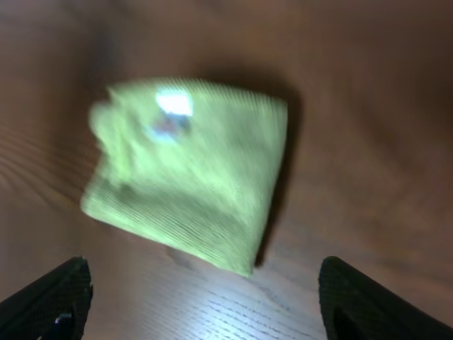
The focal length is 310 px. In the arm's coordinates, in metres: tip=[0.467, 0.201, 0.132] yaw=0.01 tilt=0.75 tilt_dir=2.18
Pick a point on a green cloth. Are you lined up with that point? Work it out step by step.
Green cloth: at (180, 190)
Spot straight below the gripper: (292, 247)
Error right in the image ≈ -0.079 m
Error up in the image ≈ 0.042 m
Image right, in the arm's axes = (cos(yaw), sin(yaw)) = (cos(0.01), sin(0.01)) = (1.000, 0.010)
Image up, in the arm's axes = (-sin(yaw), cos(yaw)) = (-0.010, 1.000)
Move = error right × image right + error up × image up = -0.079 × (1.000, 0.010) + 0.042 × (-0.010, 1.000) = (-0.079, 0.041) m
Goal = tip + move = (0.467, 0.201) + (-0.079, 0.041) = (0.388, 0.242) m
Length of the move = √((-0.079)² + 0.041²) = 0.089 m
Lined up (within 0.02 m)? 0.089 ≥ 0.02, so no
